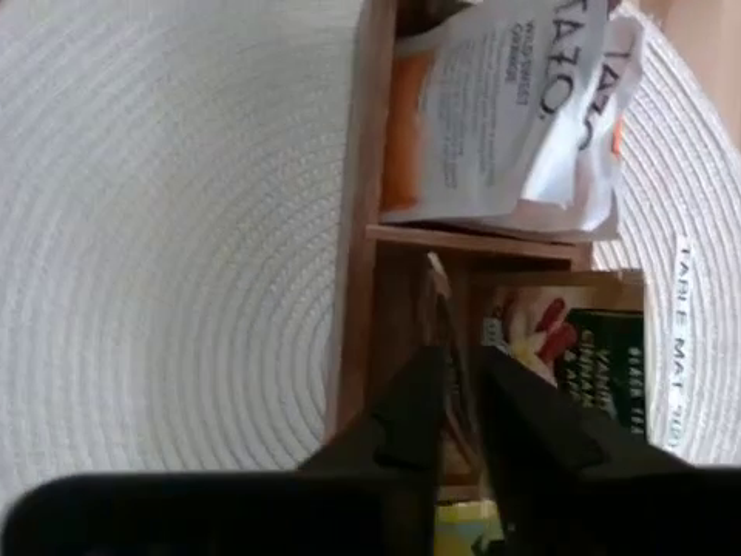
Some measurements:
Which side should I shove the white-orange sachet at column 524, row 107 from, right or left, so it slides out of the frame across the closer side edge? Answer: left
If each half of the frame held a separate inventory, which half's inventory, left or right, would contain the white-orange sachet at column 524, row 107? Answer: right
